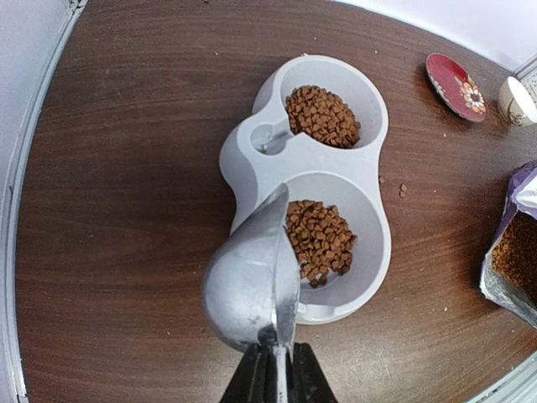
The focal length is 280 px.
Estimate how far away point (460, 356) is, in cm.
29.8
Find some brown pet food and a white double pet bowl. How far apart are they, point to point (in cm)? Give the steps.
Brown pet food: at (323, 241), depth ≈ 27.4 cm
White double pet bowl: at (262, 155), depth ≈ 25.0 cm
Difference in the image plane ≈ 9.9 cm
Depth difference = 27.4 - 25.0 = 2.4 cm
Straight-line distance = sqrt(difference in the image plane^2 + depth difference^2) = sqrt(9.9^2 + 2.4^2) = 10.2 cm
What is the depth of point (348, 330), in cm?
27.7
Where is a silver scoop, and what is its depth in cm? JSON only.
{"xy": [250, 287], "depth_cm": 9.8}
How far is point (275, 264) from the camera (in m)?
0.104
